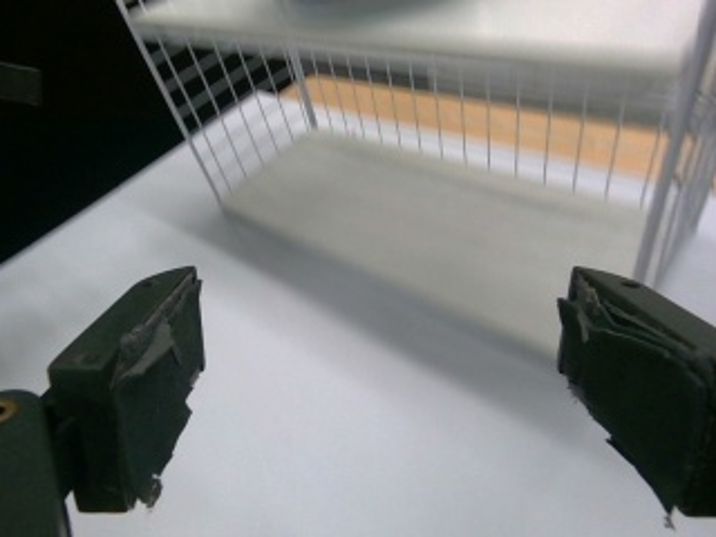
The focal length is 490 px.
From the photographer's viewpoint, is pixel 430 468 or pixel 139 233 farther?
pixel 139 233

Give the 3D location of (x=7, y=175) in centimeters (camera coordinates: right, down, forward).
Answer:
(-68.5, -18.2, 91.9)

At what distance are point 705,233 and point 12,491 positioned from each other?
0.423 meters

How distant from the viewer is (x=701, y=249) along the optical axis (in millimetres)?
349

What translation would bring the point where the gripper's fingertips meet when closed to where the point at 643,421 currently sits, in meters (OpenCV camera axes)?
(0.040, 0.018, -0.035)

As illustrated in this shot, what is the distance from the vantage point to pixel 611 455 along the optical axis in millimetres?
272

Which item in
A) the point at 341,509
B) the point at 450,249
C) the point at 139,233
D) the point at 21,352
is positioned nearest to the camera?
the point at 341,509

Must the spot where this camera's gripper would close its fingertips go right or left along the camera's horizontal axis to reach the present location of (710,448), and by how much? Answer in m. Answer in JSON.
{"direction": "right", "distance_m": 0.043}

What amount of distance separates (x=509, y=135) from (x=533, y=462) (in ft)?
1.031

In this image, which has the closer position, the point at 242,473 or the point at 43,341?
the point at 242,473

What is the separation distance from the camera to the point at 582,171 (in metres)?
0.424

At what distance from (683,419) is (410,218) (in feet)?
1.174

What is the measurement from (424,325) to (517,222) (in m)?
0.114

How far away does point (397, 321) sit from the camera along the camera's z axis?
0.366 meters

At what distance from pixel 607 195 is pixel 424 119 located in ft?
0.706

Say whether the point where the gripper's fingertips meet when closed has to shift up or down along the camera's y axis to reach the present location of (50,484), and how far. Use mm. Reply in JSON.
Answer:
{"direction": "down", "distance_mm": 17}

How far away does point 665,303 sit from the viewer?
0.082 m

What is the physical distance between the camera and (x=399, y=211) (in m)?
0.431

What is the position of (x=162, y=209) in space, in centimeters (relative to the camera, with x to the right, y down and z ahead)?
(-22.1, -6.7, 54.1)

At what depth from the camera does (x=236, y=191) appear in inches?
20.17

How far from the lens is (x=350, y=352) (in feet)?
1.167

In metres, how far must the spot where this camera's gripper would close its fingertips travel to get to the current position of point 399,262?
0.276

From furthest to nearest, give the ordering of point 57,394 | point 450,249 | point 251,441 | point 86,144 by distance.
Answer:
point 86,144 > point 450,249 > point 251,441 > point 57,394

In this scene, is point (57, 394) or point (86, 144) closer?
point (57, 394)

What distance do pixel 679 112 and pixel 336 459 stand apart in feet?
0.822

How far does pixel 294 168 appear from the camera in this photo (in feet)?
1.702

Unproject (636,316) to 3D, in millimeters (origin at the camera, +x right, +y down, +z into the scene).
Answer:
(45, 8, 79)
